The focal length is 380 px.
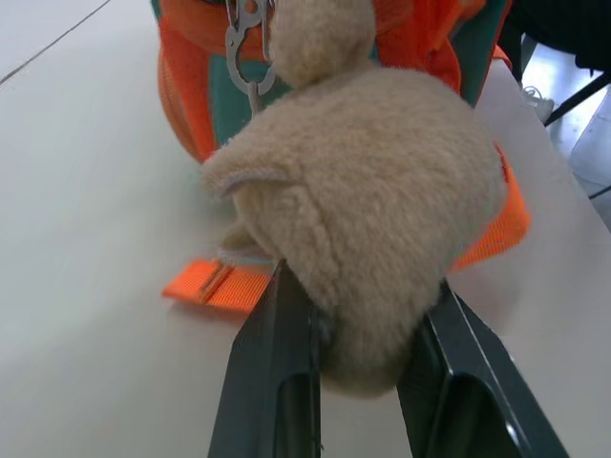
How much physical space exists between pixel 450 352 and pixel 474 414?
0.036 feet

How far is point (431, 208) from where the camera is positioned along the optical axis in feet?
0.209

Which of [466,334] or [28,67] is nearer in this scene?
[466,334]

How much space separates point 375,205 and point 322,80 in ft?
0.110

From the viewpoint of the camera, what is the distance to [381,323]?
0.064 m

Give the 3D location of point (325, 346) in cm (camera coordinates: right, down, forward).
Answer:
(0.4, 2.1, 6.9)

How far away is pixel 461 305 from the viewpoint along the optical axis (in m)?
0.069

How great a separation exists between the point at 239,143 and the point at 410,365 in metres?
0.055

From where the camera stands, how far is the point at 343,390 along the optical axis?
0.235 ft

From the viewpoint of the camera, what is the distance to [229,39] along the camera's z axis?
11.3 centimetres

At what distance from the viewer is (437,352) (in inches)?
2.39

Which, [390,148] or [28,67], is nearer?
[390,148]

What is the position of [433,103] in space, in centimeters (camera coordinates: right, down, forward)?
(2.5, -2.5, 7.4)

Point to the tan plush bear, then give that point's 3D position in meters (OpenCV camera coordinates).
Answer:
(368, 220), at (0.011, -0.002, 0.063)

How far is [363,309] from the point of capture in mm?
64

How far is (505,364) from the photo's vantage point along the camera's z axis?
0.061 meters

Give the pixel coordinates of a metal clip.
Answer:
(246, 42)

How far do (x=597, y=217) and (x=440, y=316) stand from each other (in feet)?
0.691
